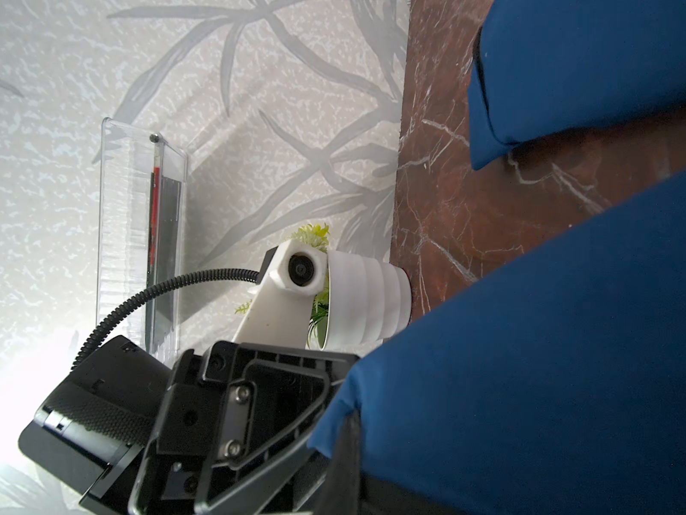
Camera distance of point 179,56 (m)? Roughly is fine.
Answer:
0.45 m, roughly.
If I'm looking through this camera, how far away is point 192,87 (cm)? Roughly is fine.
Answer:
Around 46 cm.
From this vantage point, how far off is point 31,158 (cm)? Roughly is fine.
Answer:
Approximately 43 cm.
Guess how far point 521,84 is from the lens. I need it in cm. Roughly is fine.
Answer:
Depth: 18 cm.
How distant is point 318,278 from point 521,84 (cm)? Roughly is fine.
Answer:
It comes to 18 cm.
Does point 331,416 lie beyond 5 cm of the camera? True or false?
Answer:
true
